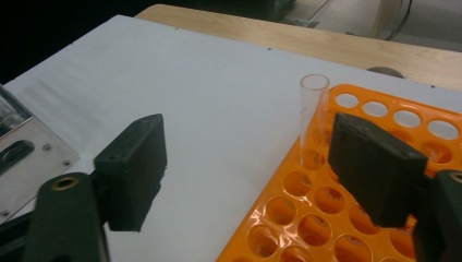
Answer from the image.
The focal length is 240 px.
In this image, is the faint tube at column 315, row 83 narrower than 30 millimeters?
yes
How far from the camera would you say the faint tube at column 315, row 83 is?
about 131 millimeters
